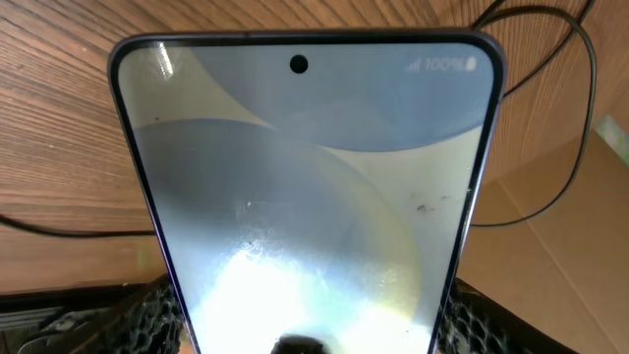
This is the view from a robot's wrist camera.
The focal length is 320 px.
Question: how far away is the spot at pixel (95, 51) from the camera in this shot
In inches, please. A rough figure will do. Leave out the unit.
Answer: 6

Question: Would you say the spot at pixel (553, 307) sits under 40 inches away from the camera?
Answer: yes

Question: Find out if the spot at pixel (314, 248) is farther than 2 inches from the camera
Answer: yes

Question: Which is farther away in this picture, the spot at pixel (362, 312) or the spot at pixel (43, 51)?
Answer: spot at pixel (43, 51)

